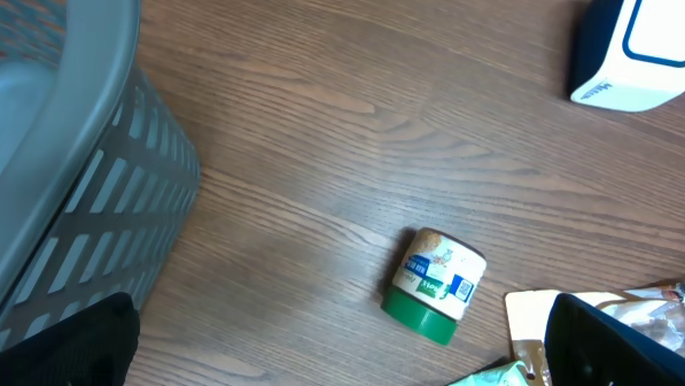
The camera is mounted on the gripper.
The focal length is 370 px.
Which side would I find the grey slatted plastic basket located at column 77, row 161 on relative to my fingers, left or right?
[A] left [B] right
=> A
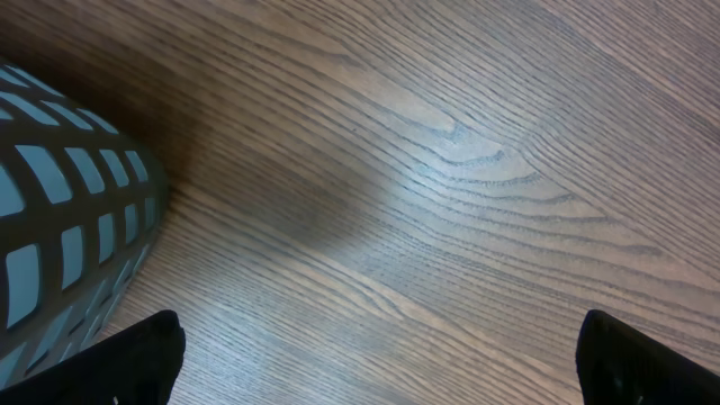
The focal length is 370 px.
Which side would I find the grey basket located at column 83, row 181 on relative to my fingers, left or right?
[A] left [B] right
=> A
